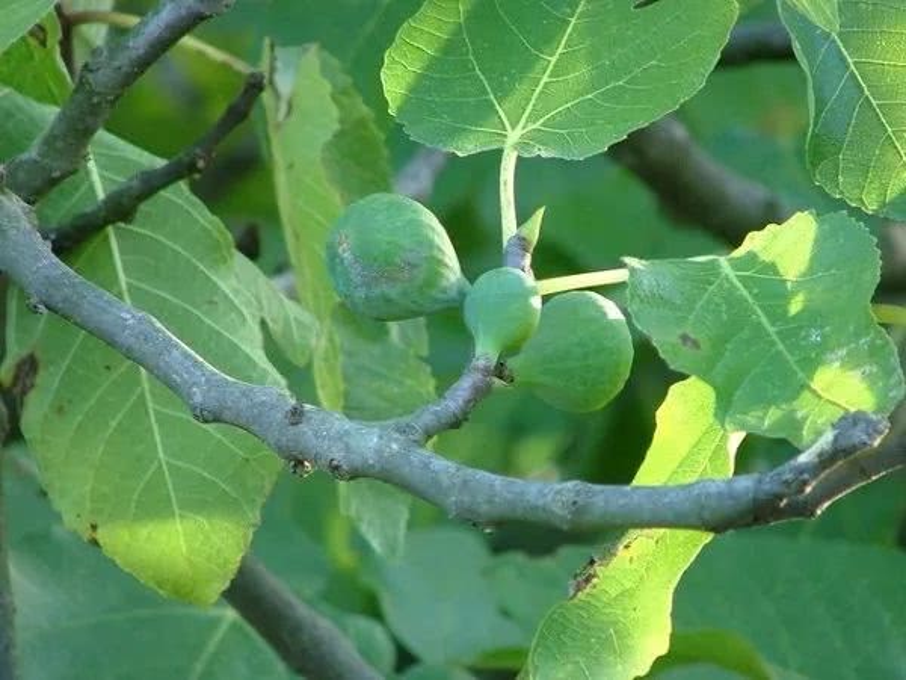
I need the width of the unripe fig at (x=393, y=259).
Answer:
About 3.3 centimeters
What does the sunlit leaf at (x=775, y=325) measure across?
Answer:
About 7.2 centimeters
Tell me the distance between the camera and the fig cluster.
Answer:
About 67.9 centimeters
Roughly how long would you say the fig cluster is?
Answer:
About 8.6 centimeters
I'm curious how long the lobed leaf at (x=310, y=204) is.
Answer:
About 17.4 centimeters
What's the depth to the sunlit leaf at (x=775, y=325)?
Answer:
About 71.0 centimeters
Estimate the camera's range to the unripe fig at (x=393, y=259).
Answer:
About 70.8 centimeters
